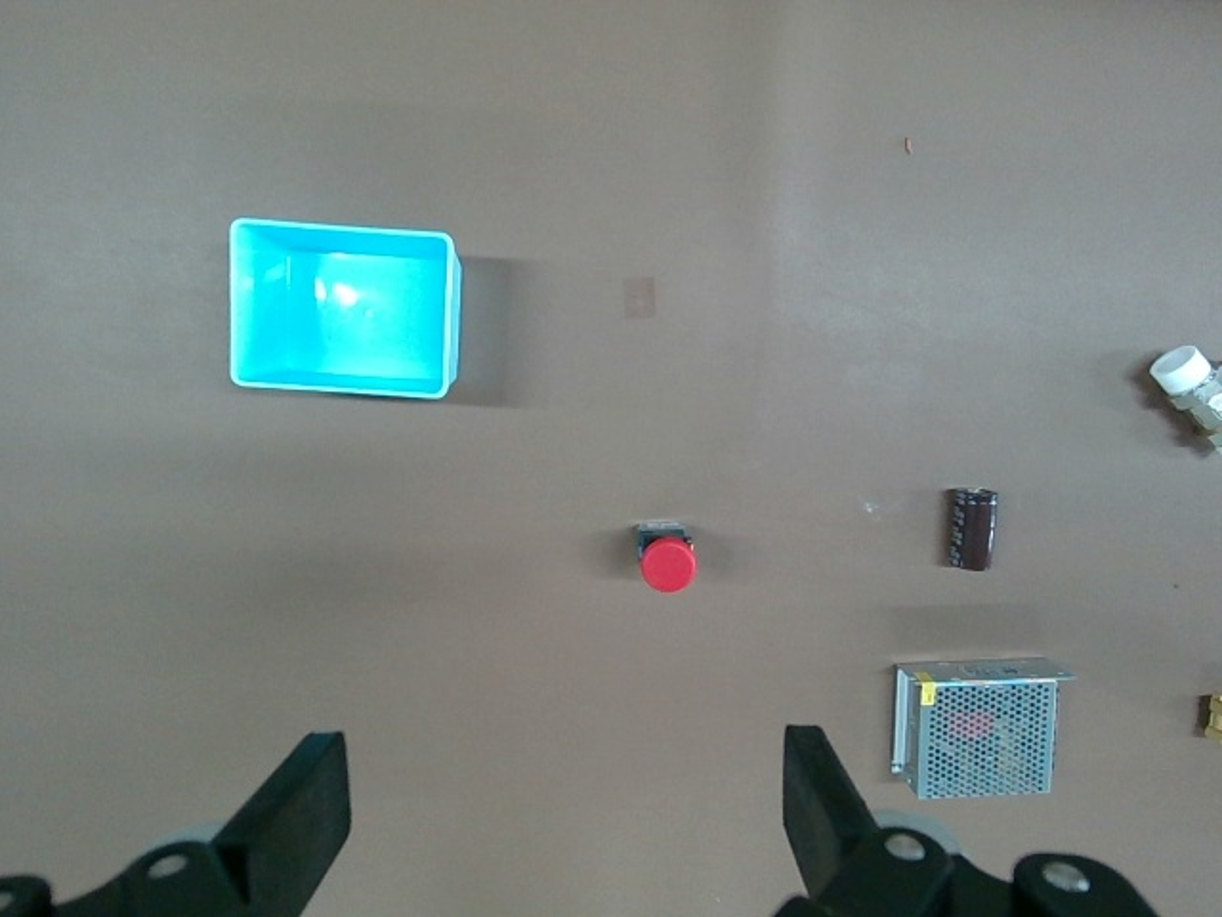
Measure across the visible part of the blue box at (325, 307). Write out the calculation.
Physical size ≈ 15.1 cm
Endpoints: (232, 301), (459, 317)
Size in pixels = √((459 - 232)² + (317 - 301)²) = 228 px
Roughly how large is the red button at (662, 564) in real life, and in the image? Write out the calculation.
Physical size ≈ 3.9 cm
Endpoints: (640, 564), (697, 564)
Size in pixels = 697 - 640 = 57 px
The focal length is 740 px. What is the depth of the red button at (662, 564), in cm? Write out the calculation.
Depth = focal length × physical size / size in pixels = 740 × 3.9 / 57 = 50.6 cm
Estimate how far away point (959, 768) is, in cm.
59.5
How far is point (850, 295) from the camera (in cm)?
56.6
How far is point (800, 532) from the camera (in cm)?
59.1
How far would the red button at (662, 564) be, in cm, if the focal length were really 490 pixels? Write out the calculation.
Depth = focal length × physical size / size in pixels = 490 × 3.9 / 57 = 33.5 cm
